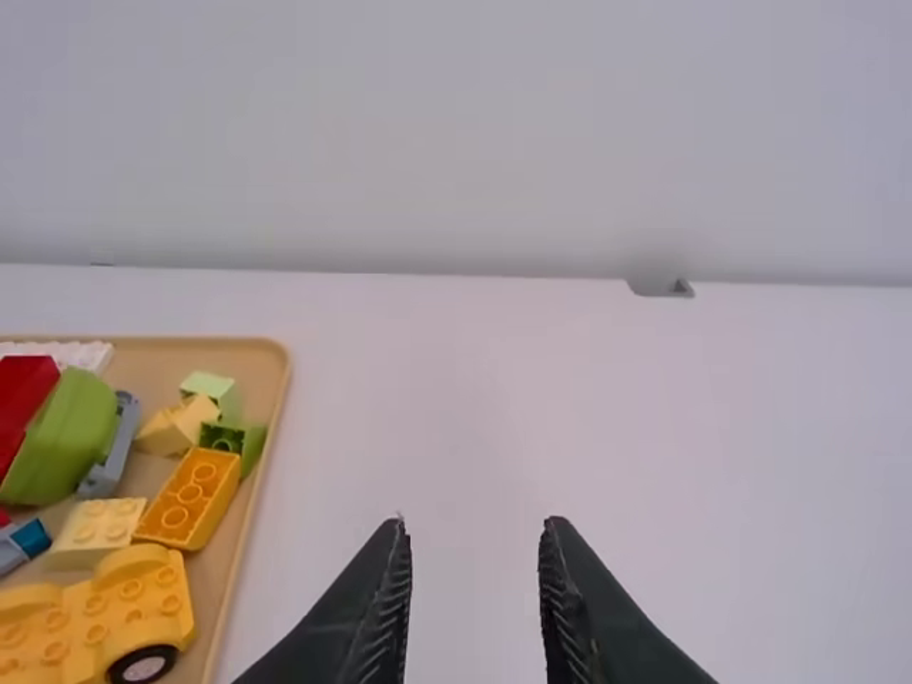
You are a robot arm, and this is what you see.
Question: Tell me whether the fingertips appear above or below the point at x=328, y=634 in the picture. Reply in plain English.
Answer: In the picture, the fingertips are above the point at x=328, y=634.

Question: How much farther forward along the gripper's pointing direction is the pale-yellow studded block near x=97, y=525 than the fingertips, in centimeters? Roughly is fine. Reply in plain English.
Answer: The forward offset of the pale-yellow studded block near x=97, y=525 from the gripper's fingertips along the gripper's axis is 16 centimeters.

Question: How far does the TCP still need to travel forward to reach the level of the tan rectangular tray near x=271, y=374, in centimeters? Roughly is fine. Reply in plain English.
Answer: Along where the gripper points, the separation between its tips and the tan rectangular tray near x=271, y=374 is 31 centimeters.

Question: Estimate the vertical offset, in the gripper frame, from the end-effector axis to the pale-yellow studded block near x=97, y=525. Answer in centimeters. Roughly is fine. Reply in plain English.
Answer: For the arm to point straight at the pale-yellow studded block near x=97, y=525, its up/down shift in the gripper's frame is 15 centimeters down.

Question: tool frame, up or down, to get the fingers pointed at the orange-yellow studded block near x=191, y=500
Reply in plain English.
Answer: In the gripper's frame, pointing straight at the orange-yellow studded block near x=191, y=500 requires the gripper to move down.

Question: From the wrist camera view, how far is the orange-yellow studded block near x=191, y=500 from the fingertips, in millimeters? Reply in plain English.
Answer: The orange-yellow studded block near x=191, y=500 sits 290 millimeters from the gripper's fingertips.

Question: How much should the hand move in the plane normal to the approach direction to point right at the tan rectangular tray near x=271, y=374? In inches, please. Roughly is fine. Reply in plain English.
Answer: The alignment correction needed for the tan rectangular tray near x=271, y=374 in gripper coordinates is 6 inches to the left and 5 inches down.

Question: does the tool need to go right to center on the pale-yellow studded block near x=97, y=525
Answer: Nope.

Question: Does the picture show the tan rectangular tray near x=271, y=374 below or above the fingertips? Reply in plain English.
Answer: The tan rectangular tray near x=271, y=374 appears above the fingertips in the picture.

